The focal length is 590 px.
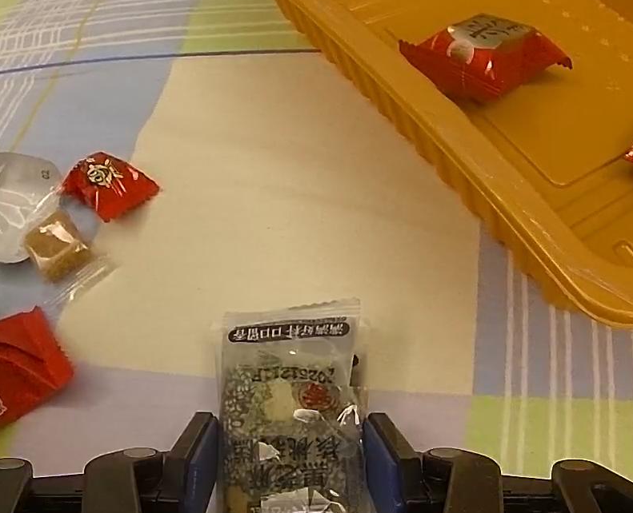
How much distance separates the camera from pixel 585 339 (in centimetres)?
18.3

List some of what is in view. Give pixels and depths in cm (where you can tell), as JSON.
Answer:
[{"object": "counter", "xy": [571, 418], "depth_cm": 16.8}, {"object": "orange tray", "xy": [547, 282]}, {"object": "clear-and-black snack packet", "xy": [290, 435]}]

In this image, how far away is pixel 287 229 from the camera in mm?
221

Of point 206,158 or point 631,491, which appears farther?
point 206,158

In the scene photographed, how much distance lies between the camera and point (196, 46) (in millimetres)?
299

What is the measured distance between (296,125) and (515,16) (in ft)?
0.448

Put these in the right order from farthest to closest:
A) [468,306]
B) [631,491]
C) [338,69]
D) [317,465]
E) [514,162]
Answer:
[338,69], [514,162], [468,306], [317,465], [631,491]

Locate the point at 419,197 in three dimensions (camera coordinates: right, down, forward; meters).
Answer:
(0.039, -0.022, 0.224)

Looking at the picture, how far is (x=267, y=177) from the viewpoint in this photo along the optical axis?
0.237 metres

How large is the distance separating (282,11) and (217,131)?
99mm

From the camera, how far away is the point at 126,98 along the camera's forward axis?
0.280m

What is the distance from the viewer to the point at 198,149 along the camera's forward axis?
0.825ft

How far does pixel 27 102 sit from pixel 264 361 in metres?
0.231

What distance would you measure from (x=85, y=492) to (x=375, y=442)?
0.201 ft

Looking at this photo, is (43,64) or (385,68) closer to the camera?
(385,68)

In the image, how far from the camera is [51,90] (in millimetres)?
294

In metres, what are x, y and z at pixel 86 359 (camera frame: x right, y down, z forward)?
(-0.080, 0.036, 0.196)

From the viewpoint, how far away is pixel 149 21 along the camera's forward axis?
0.321 metres
